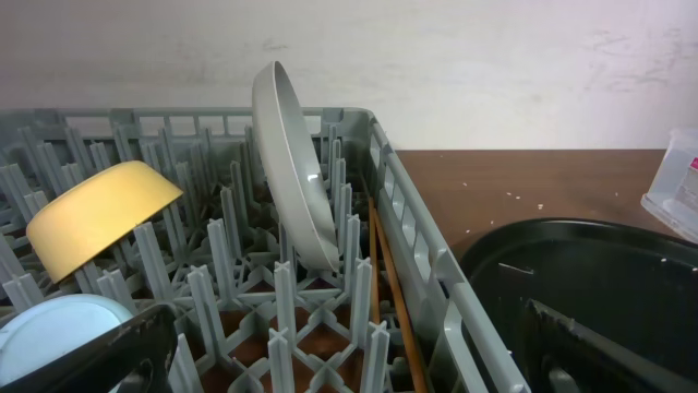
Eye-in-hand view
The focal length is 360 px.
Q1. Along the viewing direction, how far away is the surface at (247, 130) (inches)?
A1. 19.1 in

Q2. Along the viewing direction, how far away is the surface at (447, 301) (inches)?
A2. 7.6 in

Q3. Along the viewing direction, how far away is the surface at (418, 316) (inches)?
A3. 9.7 in

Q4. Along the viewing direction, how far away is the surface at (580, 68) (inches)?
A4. 24.0 in

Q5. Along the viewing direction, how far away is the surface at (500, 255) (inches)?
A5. 15.2 in

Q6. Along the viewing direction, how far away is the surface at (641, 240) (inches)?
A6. 15.9 in

